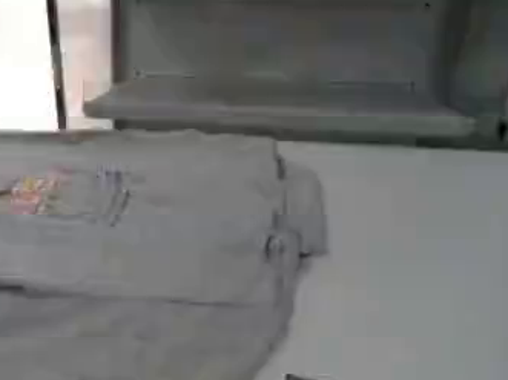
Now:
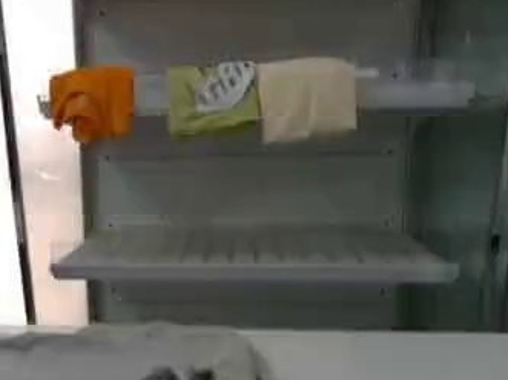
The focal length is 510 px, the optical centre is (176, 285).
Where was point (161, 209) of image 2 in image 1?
[190, 58]
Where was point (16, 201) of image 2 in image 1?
[52, 32]
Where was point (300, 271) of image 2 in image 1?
[321, 119]
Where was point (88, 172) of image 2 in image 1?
[117, 15]
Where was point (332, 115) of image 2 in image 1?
out of view
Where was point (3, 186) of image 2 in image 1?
[30, 30]
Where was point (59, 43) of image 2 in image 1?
out of view
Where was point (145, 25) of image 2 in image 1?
out of view
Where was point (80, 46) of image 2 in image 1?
out of view
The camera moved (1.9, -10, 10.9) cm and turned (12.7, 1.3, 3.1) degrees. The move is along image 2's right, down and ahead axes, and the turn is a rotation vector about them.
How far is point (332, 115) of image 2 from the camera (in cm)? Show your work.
Match in image 1: out of view, so can't triangulate
Estimated depth ≈ 101.4 cm
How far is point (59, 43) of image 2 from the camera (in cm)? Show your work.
Match in image 1: out of view, so can't triangulate
Estimated depth ≈ 159.4 cm
